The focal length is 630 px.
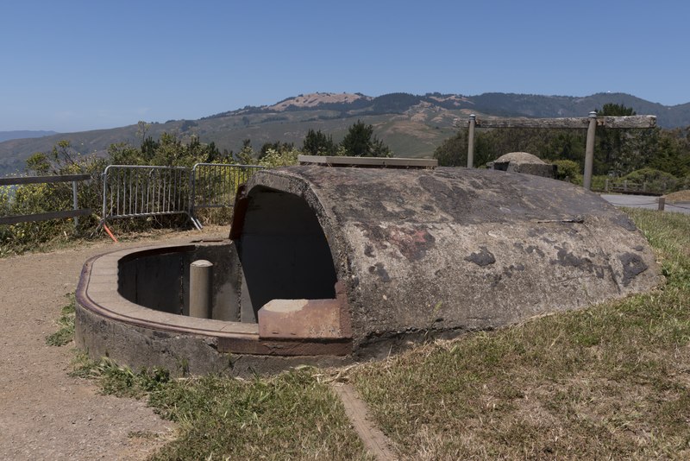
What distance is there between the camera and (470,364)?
3732 millimetres

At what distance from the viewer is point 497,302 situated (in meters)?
4.18

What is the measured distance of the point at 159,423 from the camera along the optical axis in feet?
11.8

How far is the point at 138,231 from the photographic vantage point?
1169cm

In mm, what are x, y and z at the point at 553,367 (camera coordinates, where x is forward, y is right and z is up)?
(3631, 1204, -790)

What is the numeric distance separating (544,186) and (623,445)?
10.3 feet

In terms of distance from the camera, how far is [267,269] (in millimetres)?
7461

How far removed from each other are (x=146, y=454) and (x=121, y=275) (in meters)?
3.34

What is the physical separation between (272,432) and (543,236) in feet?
8.26

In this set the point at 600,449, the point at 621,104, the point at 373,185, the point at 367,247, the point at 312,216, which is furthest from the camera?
the point at 621,104

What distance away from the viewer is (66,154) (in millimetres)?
12086

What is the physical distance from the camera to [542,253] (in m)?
4.50

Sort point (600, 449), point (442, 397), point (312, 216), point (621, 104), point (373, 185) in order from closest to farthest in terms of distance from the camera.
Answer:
1. point (600, 449)
2. point (442, 397)
3. point (373, 185)
4. point (312, 216)
5. point (621, 104)

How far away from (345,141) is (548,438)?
163 ft

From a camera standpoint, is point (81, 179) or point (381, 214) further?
point (81, 179)

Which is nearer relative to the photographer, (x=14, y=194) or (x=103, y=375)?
(x=103, y=375)

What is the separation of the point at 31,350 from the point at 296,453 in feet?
11.0

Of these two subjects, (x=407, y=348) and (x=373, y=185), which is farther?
(x=373, y=185)

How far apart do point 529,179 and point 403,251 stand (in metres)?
2.21

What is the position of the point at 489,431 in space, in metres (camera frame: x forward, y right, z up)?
(3.08, 0.71, -0.98)

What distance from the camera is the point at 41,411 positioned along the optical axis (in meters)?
3.87

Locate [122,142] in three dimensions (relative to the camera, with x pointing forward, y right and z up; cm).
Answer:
(1348, -477, 188)

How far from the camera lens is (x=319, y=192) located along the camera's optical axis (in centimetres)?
455
